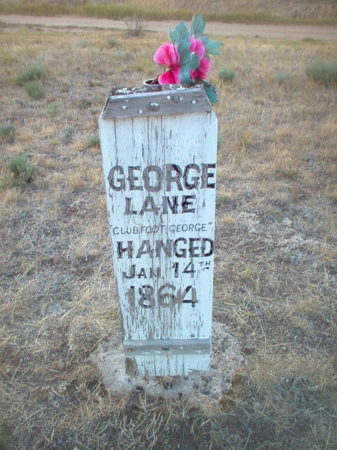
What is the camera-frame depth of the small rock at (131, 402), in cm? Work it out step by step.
Opposite edges: (132, 394), (132, 410)
Actual span across the view ≈ 8.2 cm
Span in the image = 410 − 394 = 16 px
Focal length ≈ 370 px
Depth = focal length × actual span / span in the image = 370 × 8.2 / 16 = 189.6 cm
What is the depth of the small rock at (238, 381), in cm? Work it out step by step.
Opposite edges: (240, 374), (233, 387)
Actual span across the view ≈ 8.3 cm
Span in the image = √((240 − 233)² + (387 − 374)²) = 15 px
Depth = focal length × actual span / span in the image = 370 × 8.3 / 15 = 204.7 cm
